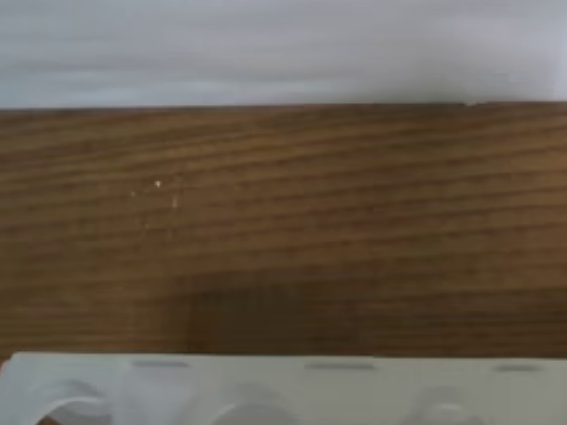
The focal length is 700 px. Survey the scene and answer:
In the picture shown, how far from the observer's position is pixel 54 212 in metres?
0.276

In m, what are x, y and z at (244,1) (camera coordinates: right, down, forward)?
(-0.012, -0.072, 0.245)

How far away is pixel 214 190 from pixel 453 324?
4.03 inches

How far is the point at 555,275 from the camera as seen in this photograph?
0.720 ft

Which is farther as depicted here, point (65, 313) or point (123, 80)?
point (123, 80)

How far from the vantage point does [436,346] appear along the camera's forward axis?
21.5cm

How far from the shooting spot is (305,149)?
26.9 cm

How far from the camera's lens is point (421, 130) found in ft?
0.865

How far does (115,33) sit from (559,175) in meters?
0.168

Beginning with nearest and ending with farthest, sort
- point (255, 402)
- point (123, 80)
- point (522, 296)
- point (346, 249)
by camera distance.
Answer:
point (255, 402) < point (522, 296) < point (346, 249) < point (123, 80)

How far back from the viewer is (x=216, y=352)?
0.230m

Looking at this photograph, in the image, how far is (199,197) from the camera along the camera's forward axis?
26.7 cm

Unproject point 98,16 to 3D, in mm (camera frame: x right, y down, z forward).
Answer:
(-62, -68, 262)

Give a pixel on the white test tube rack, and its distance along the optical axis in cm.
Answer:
(141, 400), 12.6 cm

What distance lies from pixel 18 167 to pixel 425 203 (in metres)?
0.157

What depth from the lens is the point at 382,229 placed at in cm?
24.2

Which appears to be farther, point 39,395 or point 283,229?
point 283,229
